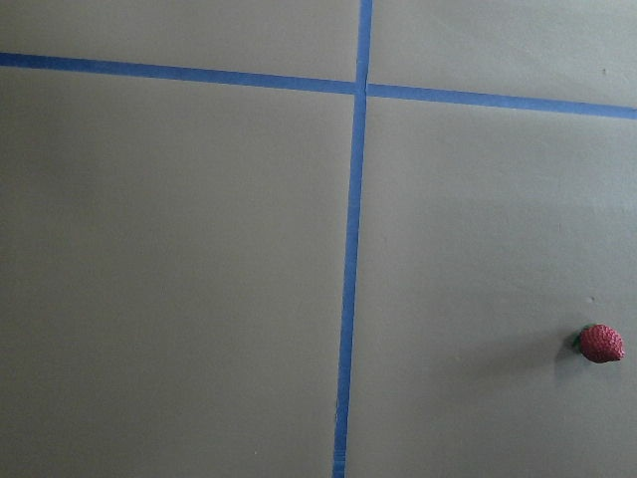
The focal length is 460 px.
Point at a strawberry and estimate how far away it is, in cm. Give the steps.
Position in the image: (600, 343)
Opposite edges: (596, 325), (601, 362)
Size in the image = √((601 − 596)² + (362 − 325)²) = 37 px
True size ≈ 2.9 cm
Distance = focal length × true size ÷ size in the image = 460 × 2.9 ÷ 37 = 36.1 cm
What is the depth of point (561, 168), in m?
0.384
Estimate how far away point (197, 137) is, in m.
0.357
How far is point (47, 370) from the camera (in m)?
0.349
